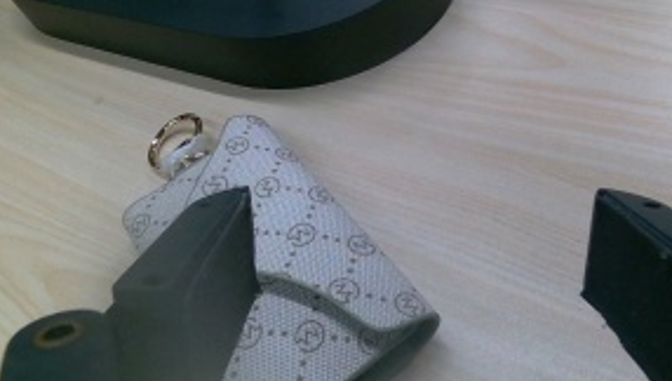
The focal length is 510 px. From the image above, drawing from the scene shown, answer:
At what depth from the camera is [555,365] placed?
0.453 feet

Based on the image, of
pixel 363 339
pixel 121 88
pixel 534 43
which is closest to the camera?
pixel 363 339

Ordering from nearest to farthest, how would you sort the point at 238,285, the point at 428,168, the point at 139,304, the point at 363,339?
1. the point at 139,304
2. the point at 238,285
3. the point at 363,339
4. the point at 428,168

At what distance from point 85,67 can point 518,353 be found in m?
0.26

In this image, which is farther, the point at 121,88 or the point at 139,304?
the point at 121,88

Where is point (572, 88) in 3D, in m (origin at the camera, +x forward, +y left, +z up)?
(0.194, -0.093, 0.040)

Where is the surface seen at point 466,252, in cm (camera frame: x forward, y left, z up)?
(16.5, -4.3, -2.0)

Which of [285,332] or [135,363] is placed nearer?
[135,363]

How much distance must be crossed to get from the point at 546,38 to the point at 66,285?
0.22 m

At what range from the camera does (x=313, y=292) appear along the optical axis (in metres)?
0.14

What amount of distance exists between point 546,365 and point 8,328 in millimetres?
186

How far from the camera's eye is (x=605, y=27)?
8.25 inches

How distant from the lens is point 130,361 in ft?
0.23

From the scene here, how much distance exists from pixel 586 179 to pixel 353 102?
0.10 meters

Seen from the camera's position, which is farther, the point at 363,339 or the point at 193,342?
the point at 363,339

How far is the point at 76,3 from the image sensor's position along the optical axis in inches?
13.05

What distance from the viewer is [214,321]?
7.9 cm

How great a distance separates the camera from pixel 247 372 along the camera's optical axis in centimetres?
13.9

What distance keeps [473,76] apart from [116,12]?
0.724ft

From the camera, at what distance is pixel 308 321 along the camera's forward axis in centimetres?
14.2

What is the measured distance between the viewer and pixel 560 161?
0.18 metres

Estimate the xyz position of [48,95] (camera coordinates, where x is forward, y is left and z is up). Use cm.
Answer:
(27.9, 15.0, 5.0)
